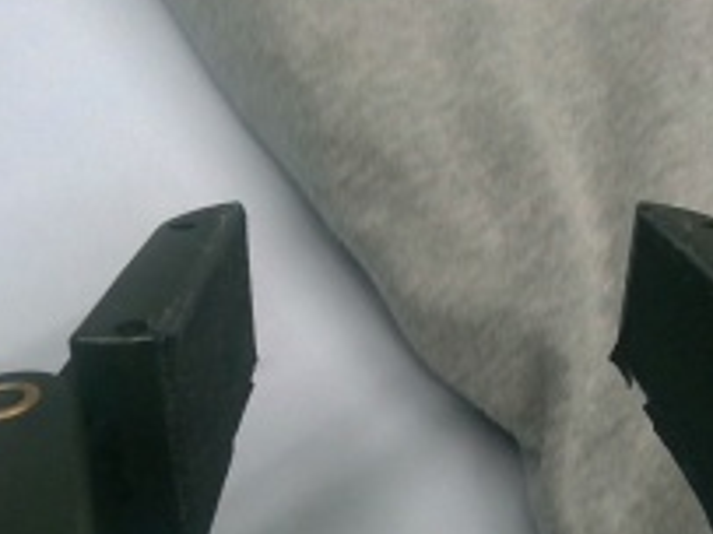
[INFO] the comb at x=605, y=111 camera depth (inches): no comb in this image
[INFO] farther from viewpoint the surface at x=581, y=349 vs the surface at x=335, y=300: surface at x=335, y=300
